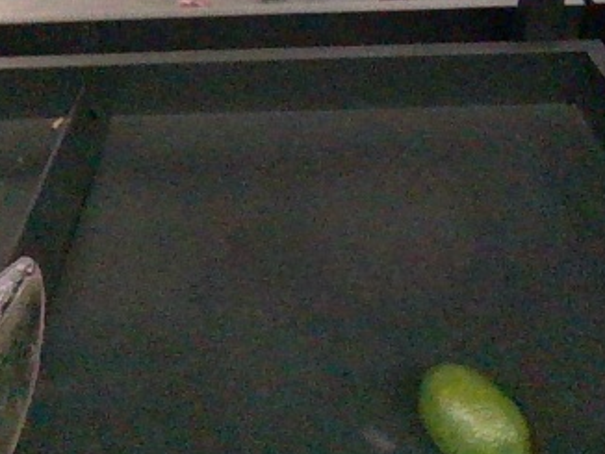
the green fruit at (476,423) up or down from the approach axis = down
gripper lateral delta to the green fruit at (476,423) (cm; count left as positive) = -11.5
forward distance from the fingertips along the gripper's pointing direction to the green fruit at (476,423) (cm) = 24.0
